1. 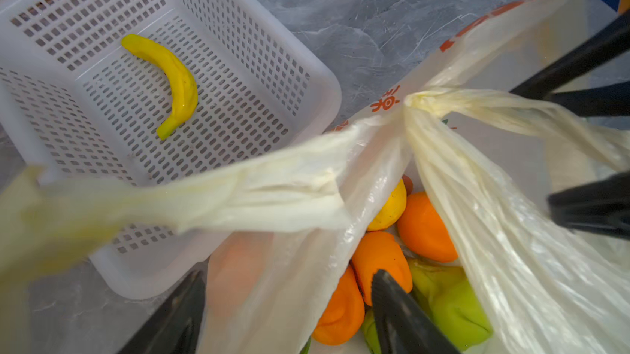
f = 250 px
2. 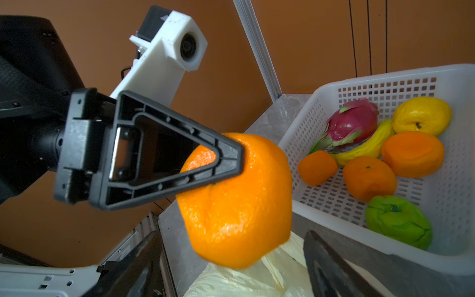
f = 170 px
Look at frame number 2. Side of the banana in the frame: right.
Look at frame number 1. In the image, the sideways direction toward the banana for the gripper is left.
